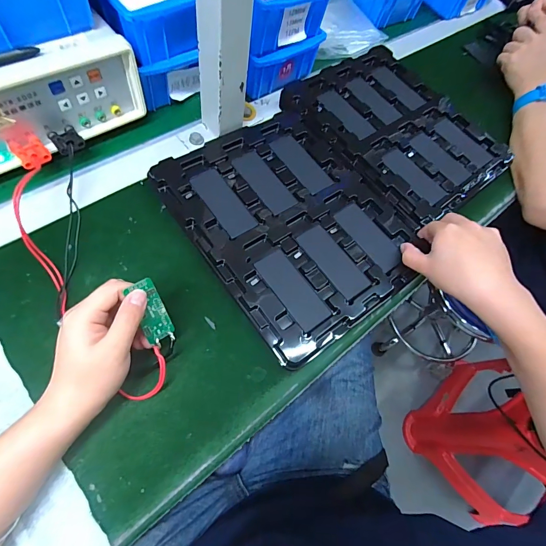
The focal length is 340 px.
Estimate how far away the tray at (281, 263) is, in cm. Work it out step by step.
Endpoints: (221, 137), (358, 322)
Real span ≈ 27.0 cm
Apparent span = √((358 − 221)² + (322 − 137)²) = 230 px
Depth = focal length × real span / apparent span = 340 × 27.0 / 230 = 39.9 cm
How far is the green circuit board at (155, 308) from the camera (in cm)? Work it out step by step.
Endpoints: (142, 279), (172, 340)
Real span ≈ 5.8 cm
Apparent span = √((172 − 142)² + (340 − 279)²) = 68 px
Depth = focal length × real span / apparent span = 340 × 5.8 / 68 = 29.0 cm
